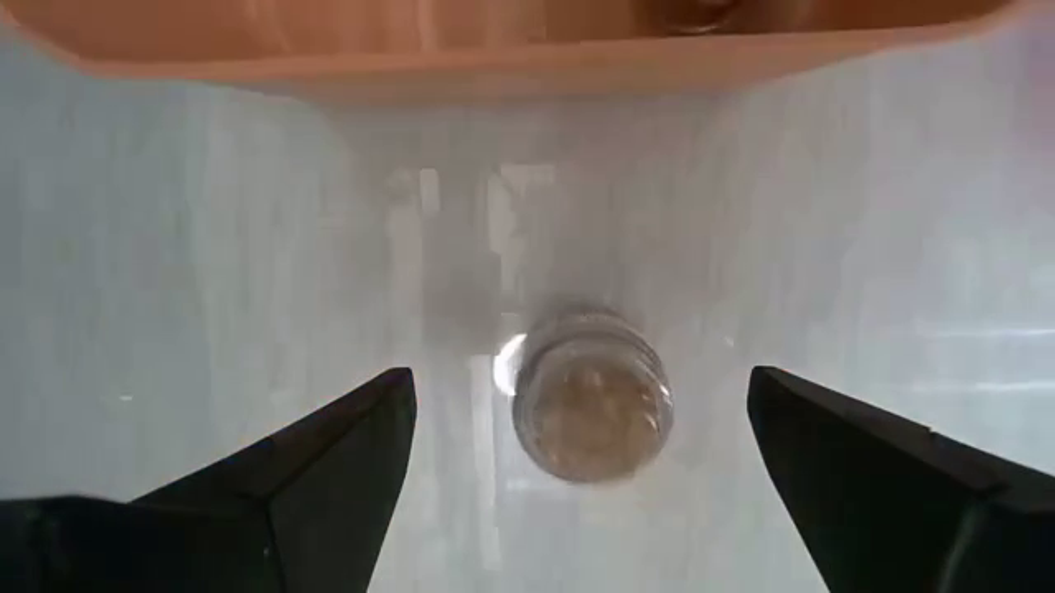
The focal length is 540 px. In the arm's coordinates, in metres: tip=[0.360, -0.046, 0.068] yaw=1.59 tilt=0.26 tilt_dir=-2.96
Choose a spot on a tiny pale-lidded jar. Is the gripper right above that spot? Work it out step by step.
Tiny pale-lidded jar: at (589, 396)
Spot straight below the gripper: (579, 332)
Error right in the picture ≈ 0.002 m
Error up in the picture ≈ -0.013 m
Picture right, in the arm's axes = (cos(yaw), sin(yaw)) = (cos(1.59), sin(1.59)) = (-0.019, 1.000)
Picture up, in the arm's axes = (-sin(yaw), cos(yaw)) = (-1.000, -0.019)
Move = error right · picture right + error up · picture up = 0.002 · (-0.019, 1.000) + (-0.013) · (-1.000, -0.019) = (0.013, 0.002) m
Goal = tip + move = (0.360, -0.046) + (0.013, 0.002) = (0.373, -0.044) m
Length of the move = √(0.013² + 0.002²) = 0.013 m
Lined up (within 0.02 m)? 0.013 < 0.02, so yes
